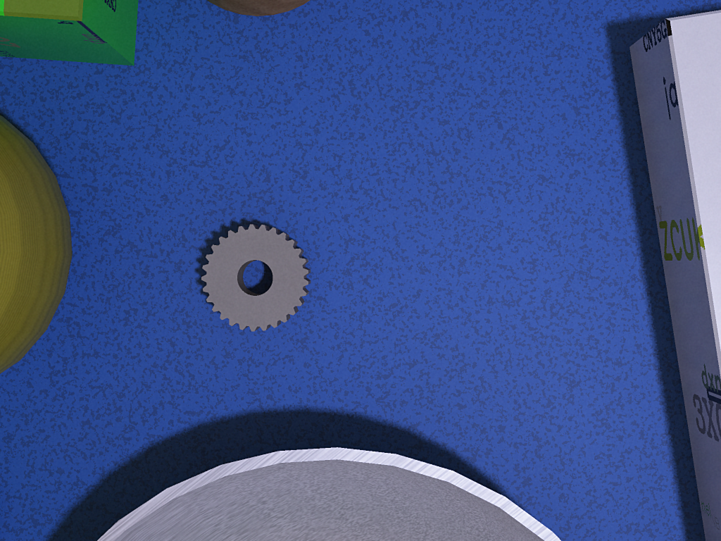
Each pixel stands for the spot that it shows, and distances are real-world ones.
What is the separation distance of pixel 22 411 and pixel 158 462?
4.2 cm

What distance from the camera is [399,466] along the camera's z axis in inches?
10.30

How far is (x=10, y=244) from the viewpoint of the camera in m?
0.24

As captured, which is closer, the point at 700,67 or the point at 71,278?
the point at 700,67

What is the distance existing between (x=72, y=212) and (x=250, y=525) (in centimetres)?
10.3

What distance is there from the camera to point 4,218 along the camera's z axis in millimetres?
241

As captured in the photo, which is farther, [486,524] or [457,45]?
[457,45]

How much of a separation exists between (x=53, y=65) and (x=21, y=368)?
8.7cm

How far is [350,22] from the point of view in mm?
300

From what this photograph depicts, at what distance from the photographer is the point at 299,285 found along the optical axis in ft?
0.94

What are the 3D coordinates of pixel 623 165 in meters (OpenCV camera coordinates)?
(0.076, -0.030, 0.301)

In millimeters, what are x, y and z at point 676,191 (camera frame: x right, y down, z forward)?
(84, -21, 277)

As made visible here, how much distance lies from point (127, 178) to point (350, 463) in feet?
0.35

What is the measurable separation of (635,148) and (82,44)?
0.513 feet

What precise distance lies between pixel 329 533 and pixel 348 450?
42 mm

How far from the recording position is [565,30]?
0.986 ft

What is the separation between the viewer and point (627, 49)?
0.986 feet

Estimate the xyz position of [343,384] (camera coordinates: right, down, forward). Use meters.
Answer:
(-0.005, 0.033, 0.302)

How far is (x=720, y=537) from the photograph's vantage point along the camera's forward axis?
286mm

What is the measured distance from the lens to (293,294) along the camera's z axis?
287 mm

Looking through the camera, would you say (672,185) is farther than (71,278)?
No
